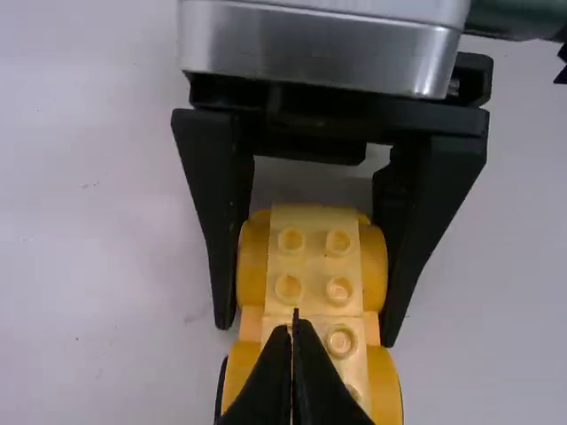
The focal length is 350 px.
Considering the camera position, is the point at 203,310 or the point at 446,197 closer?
the point at 446,197

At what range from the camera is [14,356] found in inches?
5.33

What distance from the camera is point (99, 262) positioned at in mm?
154

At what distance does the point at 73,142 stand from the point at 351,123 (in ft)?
0.514

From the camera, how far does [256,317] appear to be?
0.122m

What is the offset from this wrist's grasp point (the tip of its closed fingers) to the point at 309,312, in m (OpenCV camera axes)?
(0.005, -0.004, 0.014)

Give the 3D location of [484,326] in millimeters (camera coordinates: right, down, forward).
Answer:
(83, 47, 147)

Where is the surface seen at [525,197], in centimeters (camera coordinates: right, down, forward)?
(12.2, -0.9, 17.8)

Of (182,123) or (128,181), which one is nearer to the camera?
(182,123)

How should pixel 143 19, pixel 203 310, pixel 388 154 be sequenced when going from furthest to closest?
pixel 143 19 > pixel 388 154 > pixel 203 310

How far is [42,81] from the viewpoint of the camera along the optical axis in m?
0.203

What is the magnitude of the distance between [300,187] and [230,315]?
0.074m

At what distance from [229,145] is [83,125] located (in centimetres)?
13.1

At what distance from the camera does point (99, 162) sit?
17.8 cm

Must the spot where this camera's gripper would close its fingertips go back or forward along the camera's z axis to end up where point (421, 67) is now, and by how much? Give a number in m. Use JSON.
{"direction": "back", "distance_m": 0.028}

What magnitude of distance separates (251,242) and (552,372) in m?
0.133

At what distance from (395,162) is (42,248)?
16.0 centimetres

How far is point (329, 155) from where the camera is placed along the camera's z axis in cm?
15.2

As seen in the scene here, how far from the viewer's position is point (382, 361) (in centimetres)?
11.2

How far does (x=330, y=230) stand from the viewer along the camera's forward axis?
120 millimetres

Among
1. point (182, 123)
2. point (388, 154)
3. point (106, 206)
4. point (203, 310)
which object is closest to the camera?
point (182, 123)

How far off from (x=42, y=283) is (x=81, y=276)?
0.052ft

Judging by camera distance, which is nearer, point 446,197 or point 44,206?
point 446,197

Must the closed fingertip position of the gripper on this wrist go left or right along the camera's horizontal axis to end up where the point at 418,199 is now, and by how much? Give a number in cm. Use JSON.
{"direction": "right", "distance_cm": 4.0}

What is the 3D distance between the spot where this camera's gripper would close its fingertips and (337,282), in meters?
0.026

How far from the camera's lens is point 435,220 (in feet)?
0.363

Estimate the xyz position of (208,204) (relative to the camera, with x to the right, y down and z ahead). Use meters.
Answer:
(-0.026, -0.004, 0.111)
